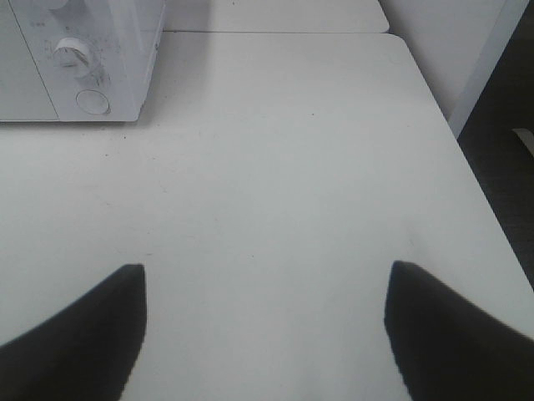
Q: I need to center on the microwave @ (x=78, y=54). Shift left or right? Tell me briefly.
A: Going by the photo, left.
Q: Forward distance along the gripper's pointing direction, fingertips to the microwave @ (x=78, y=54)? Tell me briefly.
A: 34.4 centimeters more.
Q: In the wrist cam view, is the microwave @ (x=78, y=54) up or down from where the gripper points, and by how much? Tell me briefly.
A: Approximately 4.3 centimeters up.
